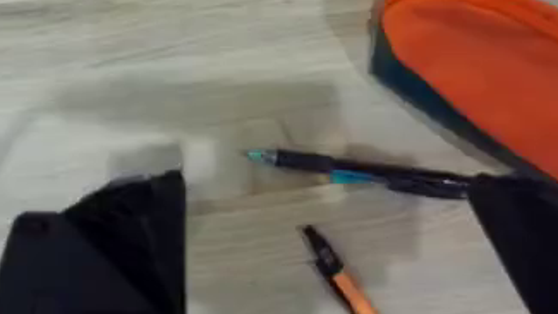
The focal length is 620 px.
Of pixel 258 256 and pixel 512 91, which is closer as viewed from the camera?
pixel 512 91

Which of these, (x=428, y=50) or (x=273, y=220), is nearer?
(x=428, y=50)

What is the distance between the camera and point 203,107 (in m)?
0.385

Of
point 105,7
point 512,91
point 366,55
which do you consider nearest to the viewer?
point 512,91

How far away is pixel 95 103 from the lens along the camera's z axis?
14.76 inches

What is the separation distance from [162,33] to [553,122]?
22.4 cm

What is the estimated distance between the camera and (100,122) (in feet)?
1.231

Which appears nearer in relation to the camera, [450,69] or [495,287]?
[450,69]

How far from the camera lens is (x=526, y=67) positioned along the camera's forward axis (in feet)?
1.099

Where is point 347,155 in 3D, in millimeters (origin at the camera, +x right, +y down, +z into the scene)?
(42, -1, 400)

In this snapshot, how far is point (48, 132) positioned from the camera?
0.370 meters

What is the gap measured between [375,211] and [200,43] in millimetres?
151

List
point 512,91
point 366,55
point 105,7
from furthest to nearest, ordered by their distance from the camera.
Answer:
point 366,55 → point 105,7 → point 512,91

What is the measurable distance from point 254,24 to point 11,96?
6.22 inches

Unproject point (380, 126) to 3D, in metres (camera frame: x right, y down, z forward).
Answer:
(0.062, -0.019, 0.403)

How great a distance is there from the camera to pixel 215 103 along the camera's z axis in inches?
15.22

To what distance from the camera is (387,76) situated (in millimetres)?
391

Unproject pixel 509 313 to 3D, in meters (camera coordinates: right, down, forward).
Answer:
(0.140, 0.097, 0.416)

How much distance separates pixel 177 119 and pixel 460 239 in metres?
0.191

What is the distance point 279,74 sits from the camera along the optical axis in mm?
393

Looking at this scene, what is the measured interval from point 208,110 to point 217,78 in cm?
2.1

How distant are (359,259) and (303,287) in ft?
0.128

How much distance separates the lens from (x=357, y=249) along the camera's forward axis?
0.401m
